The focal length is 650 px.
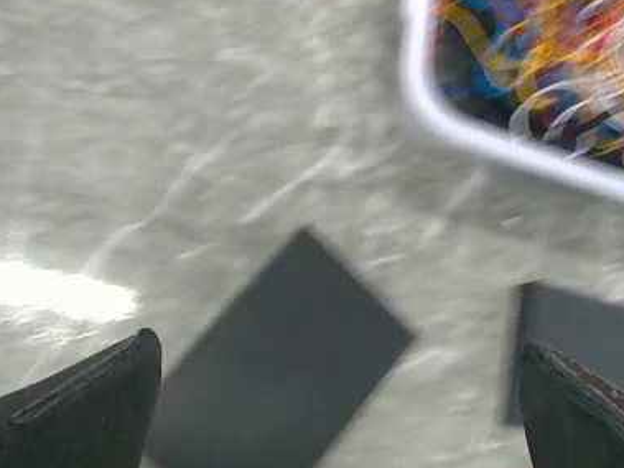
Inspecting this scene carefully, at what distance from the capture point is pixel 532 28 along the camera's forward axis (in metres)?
0.378

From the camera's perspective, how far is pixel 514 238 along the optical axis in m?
0.464

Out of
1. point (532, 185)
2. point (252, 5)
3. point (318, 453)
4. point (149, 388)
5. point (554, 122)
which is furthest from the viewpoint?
point (532, 185)

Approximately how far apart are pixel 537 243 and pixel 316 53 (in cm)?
20.9

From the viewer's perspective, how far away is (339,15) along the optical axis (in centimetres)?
45.4

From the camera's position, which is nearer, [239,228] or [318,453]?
[318,453]

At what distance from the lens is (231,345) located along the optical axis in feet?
1.184

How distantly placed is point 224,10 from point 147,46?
2.24 inches

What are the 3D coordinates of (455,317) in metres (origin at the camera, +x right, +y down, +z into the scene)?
(0.099, 0.057, 0.436)

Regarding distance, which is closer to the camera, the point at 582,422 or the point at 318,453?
the point at 582,422

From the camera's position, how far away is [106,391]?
0.394 feet

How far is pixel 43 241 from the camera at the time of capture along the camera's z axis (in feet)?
1.203

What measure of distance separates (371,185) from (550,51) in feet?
0.456

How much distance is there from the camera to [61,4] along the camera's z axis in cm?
39.6

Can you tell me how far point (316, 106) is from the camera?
0.435 m

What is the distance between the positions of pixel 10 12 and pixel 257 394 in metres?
0.258

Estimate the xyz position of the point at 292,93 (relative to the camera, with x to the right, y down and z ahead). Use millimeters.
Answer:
(-12, -92, 431)

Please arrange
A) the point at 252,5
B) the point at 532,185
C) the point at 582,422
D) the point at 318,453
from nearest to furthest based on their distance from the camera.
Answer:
the point at 582,422
the point at 318,453
the point at 252,5
the point at 532,185

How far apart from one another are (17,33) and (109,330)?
0.579ft

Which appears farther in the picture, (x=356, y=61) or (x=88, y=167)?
(x=356, y=61)

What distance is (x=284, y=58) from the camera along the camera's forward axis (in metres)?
0.434

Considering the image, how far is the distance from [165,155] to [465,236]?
0.683ft

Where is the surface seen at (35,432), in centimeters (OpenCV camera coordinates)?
(-4.0, 2.9, 9.6)
